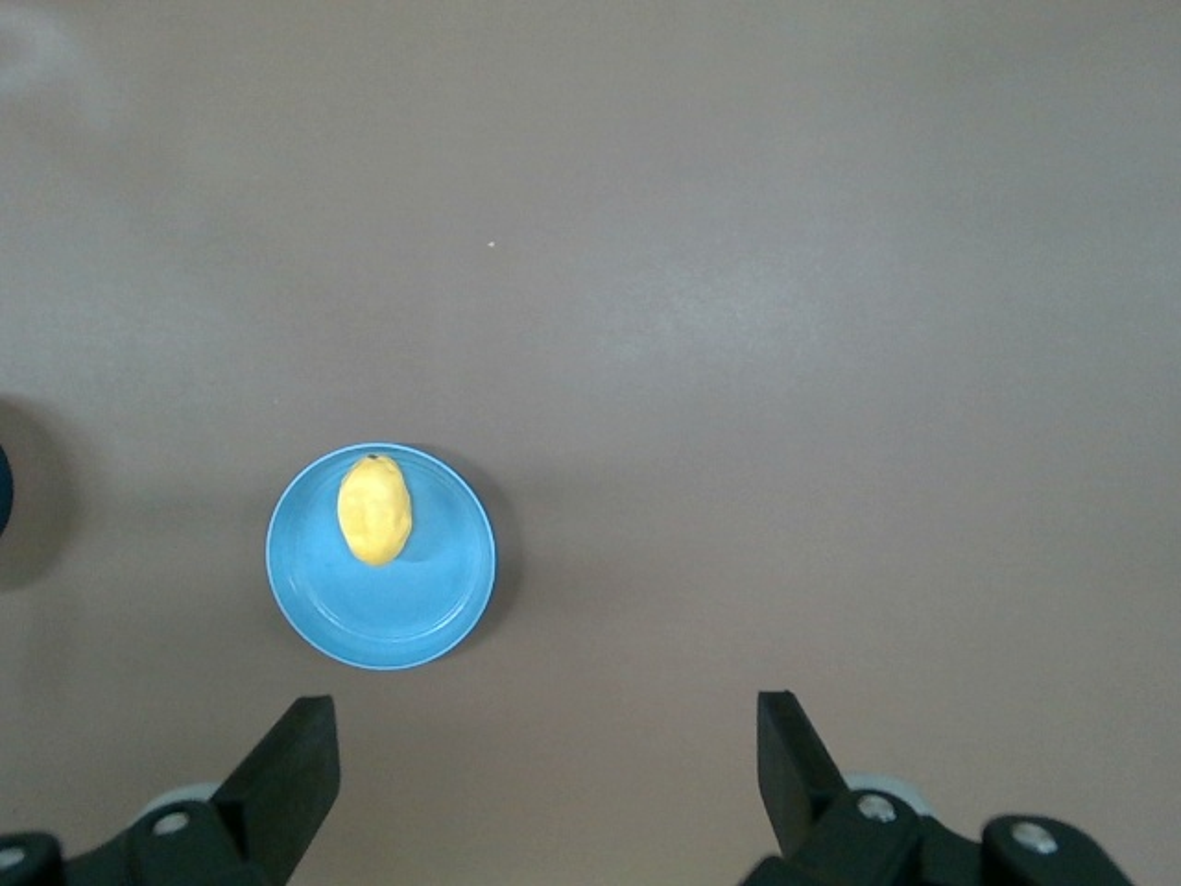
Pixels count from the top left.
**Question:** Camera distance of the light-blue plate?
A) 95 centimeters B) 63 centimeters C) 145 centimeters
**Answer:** B

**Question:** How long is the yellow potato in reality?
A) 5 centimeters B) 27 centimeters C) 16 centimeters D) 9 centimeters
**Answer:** D

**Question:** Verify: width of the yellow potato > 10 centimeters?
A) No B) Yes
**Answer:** A

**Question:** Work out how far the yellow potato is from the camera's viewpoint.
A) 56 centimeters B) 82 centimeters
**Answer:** A

